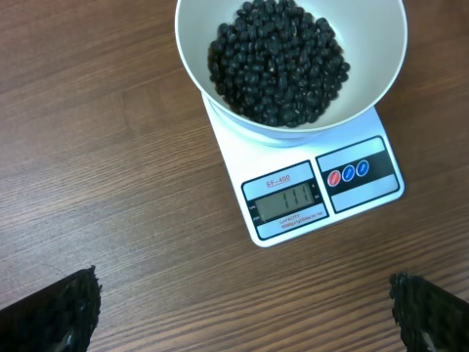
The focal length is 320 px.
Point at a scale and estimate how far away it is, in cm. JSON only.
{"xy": [313, 181], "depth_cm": 29.2}
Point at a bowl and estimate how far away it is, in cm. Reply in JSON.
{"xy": [366, 21], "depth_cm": 26.5}
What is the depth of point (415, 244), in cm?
30.4
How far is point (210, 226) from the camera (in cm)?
30.2
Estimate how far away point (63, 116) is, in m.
0.317
